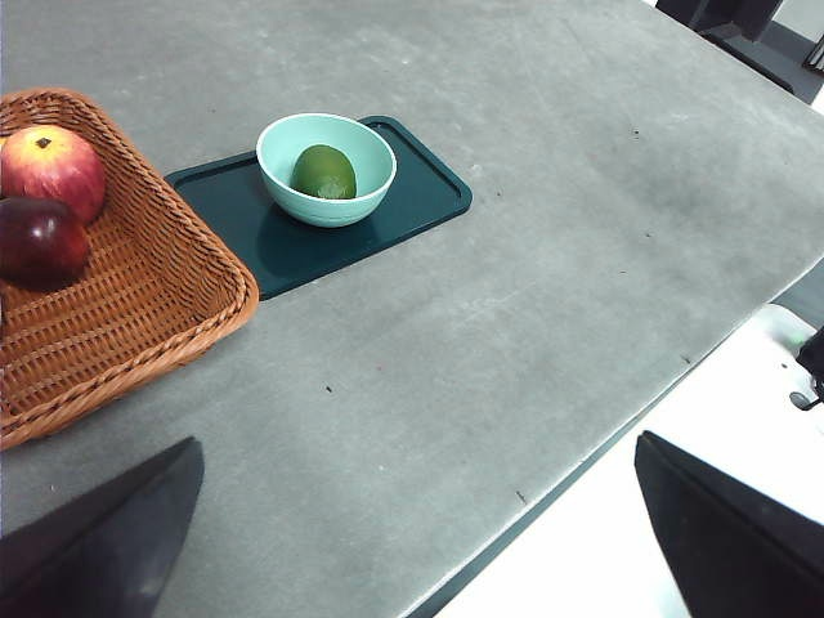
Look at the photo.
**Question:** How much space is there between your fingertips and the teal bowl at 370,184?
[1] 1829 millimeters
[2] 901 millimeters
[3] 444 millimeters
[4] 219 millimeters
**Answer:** 3

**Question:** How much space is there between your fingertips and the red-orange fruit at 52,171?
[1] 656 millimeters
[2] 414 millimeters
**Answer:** 2

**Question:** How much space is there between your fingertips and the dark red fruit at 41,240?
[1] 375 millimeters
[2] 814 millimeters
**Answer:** 1

